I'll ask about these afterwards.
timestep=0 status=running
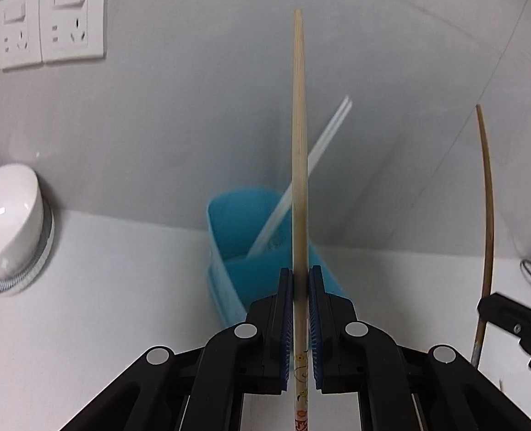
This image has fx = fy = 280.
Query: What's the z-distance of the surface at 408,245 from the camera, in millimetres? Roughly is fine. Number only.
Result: 406
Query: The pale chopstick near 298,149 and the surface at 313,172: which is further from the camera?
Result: surface at 313,172
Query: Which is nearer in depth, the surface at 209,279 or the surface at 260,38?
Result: surface at 260,38
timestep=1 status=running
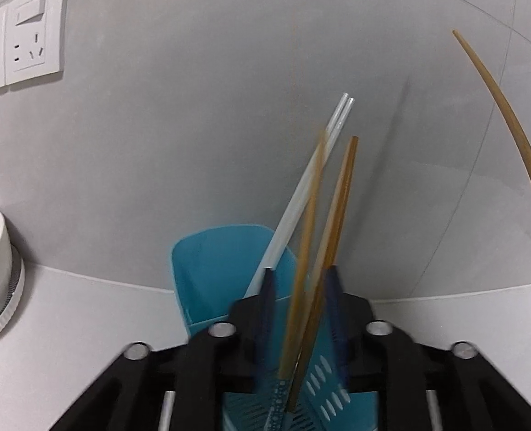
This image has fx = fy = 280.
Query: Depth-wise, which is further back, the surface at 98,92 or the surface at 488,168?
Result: surface at 488,168
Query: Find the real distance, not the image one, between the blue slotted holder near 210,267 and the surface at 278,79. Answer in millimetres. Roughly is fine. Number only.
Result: 147
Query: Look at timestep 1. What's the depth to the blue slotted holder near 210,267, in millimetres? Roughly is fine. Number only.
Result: 210
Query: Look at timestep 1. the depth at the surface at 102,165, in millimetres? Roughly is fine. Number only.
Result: 219
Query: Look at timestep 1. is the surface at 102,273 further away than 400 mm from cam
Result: No.
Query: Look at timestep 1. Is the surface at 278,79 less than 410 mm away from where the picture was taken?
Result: Yes.
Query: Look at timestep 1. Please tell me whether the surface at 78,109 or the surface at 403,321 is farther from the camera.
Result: surface at 403,321
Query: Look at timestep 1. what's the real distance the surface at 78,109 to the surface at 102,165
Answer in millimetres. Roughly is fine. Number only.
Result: 55
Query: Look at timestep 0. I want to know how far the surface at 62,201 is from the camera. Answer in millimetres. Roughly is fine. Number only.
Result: 347
